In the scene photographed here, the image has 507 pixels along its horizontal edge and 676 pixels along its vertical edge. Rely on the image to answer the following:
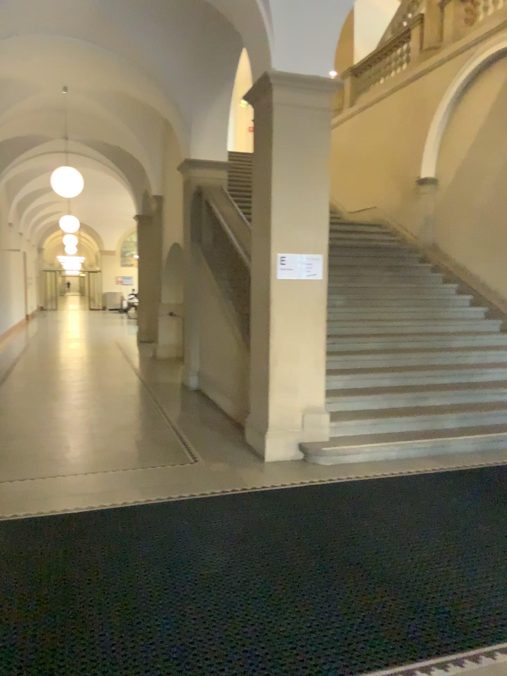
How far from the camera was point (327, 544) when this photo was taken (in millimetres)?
3336

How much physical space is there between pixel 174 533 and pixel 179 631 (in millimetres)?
963

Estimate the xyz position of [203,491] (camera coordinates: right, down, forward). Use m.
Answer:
(-0.37, 1.20, 4.16)

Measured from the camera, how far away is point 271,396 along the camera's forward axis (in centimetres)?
486

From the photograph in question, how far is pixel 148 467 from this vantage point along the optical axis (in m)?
4.58

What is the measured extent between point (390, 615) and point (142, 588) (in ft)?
4.03

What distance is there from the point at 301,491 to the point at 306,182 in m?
2.55

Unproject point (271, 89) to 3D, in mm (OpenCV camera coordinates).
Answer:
(163, -2003, 4637)

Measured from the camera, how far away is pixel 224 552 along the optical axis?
10.6 ft

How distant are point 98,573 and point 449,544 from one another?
2.05 meters

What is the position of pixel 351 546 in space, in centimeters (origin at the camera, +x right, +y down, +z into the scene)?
(59, 128, 331)

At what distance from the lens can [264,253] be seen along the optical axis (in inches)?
192

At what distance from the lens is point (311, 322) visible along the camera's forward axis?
492 centimetres

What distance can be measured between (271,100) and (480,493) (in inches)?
140

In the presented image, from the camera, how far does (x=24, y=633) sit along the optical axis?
247cm

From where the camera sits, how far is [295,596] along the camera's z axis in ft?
9.12

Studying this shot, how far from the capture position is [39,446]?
4848 mm
